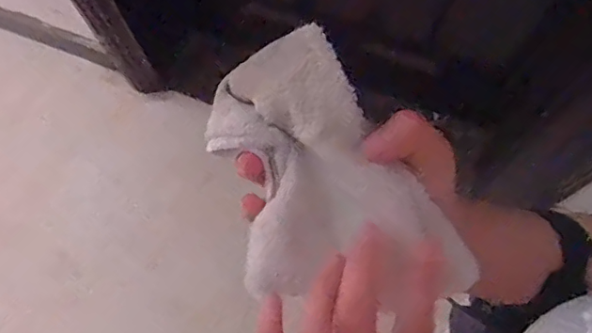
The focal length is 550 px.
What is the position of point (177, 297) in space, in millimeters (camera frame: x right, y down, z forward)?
(-340, 375, 1578)

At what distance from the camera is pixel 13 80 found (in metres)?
1.75

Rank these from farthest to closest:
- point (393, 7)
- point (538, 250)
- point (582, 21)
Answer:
point (393, 7), point (582, 21), point (538, 250)

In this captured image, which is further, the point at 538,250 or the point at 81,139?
the point at 81,139

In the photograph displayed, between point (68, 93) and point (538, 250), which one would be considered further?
point (68, 93)

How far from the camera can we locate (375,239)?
0.26 meters

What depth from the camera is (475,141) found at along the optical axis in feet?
3.46

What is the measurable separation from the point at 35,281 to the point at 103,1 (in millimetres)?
825

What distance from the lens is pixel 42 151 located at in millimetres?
1679

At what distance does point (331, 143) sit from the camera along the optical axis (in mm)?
264

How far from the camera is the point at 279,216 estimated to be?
0.27m

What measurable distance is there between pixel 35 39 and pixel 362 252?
67.30 inches

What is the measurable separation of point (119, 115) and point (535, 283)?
1.52 metres

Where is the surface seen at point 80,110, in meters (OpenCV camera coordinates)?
(-0.667, -0.173, 1.708)

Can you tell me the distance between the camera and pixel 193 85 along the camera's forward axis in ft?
5.04

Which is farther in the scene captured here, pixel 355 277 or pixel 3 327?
pixel 3 327

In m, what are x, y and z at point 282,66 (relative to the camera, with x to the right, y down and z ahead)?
(-0.007, -0.049, 0.270)

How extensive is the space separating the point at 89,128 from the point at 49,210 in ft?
0.89

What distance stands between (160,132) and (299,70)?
1444 millimetres

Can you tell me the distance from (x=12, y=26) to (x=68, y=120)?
1.089ft

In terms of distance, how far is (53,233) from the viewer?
5.288 ft

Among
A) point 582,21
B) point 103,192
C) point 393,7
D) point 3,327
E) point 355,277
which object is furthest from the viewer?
point 103,192

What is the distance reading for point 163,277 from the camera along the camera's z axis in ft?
5.21
